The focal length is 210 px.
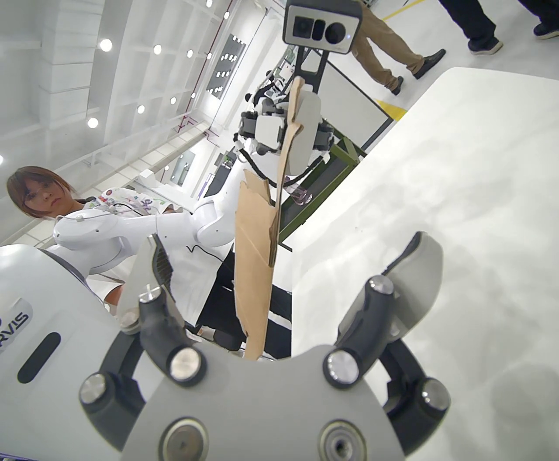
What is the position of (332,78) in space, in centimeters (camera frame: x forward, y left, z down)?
(127.5, -37.5, -89.6)

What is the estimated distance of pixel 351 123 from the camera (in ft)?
4.47

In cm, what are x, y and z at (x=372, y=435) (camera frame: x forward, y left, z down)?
(4.4, -2.4, 5.1)

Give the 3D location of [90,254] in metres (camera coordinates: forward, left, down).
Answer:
(0.407, 0.378, 0.074)

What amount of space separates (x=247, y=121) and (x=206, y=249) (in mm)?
750

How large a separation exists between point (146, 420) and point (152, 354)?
18mm

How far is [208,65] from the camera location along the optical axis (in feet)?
18.53

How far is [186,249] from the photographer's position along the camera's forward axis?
82.5 cm

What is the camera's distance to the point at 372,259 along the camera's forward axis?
14.41 inches

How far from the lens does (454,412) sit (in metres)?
0.17

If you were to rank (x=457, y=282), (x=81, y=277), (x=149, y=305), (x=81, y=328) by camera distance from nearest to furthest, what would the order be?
(x=149, y=305) → (x=457, y=282) → (x=81, y=328) → (x=81, y=277)

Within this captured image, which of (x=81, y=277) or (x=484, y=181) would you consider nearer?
(x=484, y=181)

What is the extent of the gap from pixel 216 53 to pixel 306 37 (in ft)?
23.32

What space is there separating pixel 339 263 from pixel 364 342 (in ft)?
1.31

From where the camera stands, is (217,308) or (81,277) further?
(217,308)

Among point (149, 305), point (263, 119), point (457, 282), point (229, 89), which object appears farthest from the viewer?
point (229, 89)

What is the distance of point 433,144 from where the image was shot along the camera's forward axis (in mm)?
353

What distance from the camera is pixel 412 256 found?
0.08 m

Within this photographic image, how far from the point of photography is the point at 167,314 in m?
0.07

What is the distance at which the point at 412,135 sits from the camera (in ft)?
1.34

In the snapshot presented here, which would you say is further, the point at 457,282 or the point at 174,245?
the point at 174,245

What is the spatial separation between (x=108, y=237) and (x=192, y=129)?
6.55 metres

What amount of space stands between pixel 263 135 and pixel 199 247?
75.3cm
